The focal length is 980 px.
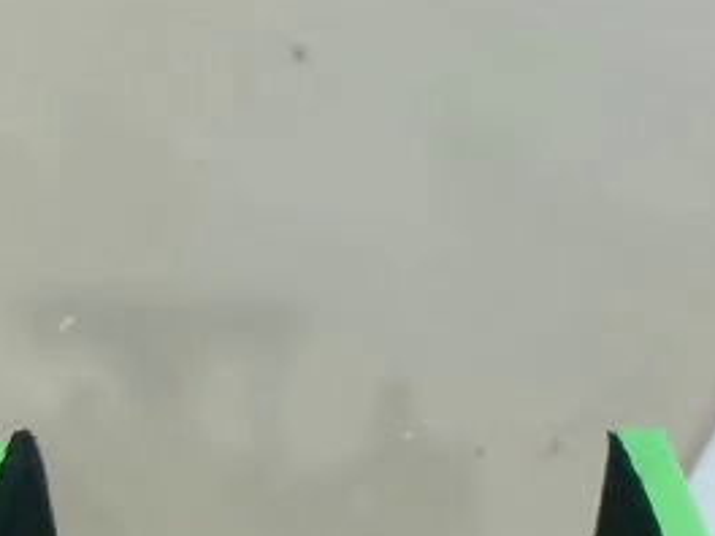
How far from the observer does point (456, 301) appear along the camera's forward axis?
316 millimetres

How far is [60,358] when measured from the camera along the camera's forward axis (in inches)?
11.30

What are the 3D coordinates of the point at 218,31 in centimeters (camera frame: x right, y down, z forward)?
(-4.5, -7.6, 30.8)

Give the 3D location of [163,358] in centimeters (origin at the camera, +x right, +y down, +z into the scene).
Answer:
(-5.8, 2.8, 29.4)

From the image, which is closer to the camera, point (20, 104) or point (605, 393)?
point (20, 104)

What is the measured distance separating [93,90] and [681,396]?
22.2 cm

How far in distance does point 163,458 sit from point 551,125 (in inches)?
6.62

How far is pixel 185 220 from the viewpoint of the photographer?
300mm

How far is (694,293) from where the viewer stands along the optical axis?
33.6 centimetres

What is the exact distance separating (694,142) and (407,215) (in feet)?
0.371

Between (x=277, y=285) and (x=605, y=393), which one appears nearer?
(x=277, y=285)

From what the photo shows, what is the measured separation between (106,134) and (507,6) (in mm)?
143

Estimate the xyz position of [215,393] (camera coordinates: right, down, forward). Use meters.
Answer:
(-0.043, 0.039, 0.296)

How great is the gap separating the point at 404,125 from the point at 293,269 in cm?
6.0

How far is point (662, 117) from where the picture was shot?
34.0cm

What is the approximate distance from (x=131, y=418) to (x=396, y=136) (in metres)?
0.123

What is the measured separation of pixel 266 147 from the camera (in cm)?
30.7

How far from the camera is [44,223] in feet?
0.952

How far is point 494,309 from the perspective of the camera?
1.045 feet

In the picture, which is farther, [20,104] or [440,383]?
[440,383]

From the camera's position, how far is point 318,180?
12.20 inches
